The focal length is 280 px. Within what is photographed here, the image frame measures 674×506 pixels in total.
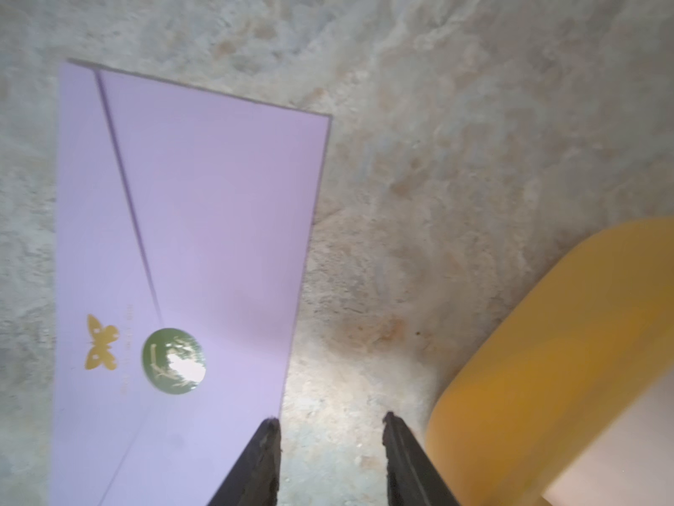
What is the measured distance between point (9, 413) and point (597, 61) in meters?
0.305

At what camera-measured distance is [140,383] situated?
0.132m

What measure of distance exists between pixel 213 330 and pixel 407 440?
0.094 meters

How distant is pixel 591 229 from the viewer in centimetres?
12.4

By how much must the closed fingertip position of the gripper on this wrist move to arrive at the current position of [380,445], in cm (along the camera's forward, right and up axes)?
(4.2, 2.3, -3.2)

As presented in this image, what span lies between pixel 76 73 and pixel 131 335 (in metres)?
0.108

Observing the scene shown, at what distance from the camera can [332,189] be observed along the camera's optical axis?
0.124m

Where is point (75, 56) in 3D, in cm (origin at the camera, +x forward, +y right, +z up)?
(11.9, -10.9, 7.6)

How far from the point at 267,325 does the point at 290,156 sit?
0.071m

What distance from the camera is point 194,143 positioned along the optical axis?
122 mm

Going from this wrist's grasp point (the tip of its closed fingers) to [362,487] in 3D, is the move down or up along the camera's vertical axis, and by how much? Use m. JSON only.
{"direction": "down", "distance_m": 0.054}

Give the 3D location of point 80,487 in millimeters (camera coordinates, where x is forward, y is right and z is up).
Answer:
(137, -133, -113)

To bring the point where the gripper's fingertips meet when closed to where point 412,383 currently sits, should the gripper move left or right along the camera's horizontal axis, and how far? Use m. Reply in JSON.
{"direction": "right", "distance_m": 0.037}

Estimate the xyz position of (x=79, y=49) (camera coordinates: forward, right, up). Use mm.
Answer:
(119, -107, 79)

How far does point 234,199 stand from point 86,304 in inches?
3.32

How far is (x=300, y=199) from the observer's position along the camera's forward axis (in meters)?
0.124

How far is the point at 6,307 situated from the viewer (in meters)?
0.129

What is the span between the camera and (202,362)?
0.130m

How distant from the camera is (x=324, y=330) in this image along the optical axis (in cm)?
12.9

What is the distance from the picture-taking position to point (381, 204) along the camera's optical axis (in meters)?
0.124

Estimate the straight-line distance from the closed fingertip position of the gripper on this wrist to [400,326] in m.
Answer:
0.053

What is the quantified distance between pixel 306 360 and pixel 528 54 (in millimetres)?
152
